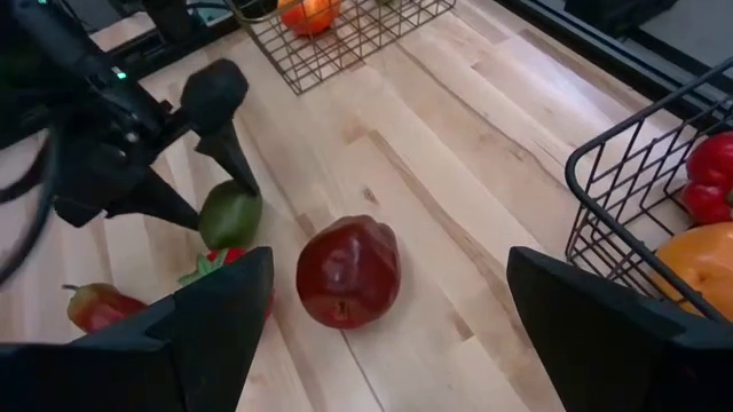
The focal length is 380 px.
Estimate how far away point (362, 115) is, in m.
0.414
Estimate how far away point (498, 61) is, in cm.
41.6
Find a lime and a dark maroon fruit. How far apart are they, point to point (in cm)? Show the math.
Lime: at (230, 214), depth ≈ 32.5 cm
Dark maroon fruit: at (347, 271), depth ≈ 24.9 cm
Gap across the image ≈ 11.1 cm
Depth gap = 32.5 - 24.9 = 7.6 cm
Total distance = sqrt(gap across the image^2 + depth gap^2) = sqrt(11.1^2 + 7.6^2) = 13.5 cm
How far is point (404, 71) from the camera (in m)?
0.436
